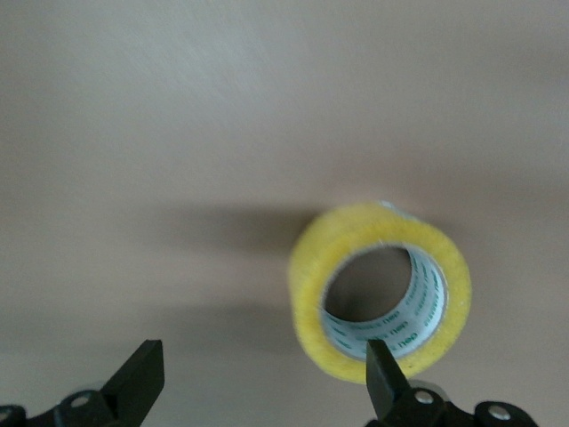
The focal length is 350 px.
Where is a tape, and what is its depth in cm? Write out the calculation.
Position in the image: (425, 322)
Opposite edges: (292, 303), (469, 278)
Size in pixels = √((469 − 292)² + (303 − 278)²) = 179 px
Physical size ≈ 10.3 cm
Depth = focal length × physical size ÷ size in pixels = 350 × 10.3 ÷ 179 = 20.1 cm
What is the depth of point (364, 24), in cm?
20.6
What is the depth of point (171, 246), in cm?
22.4
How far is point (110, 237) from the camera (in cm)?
21.9
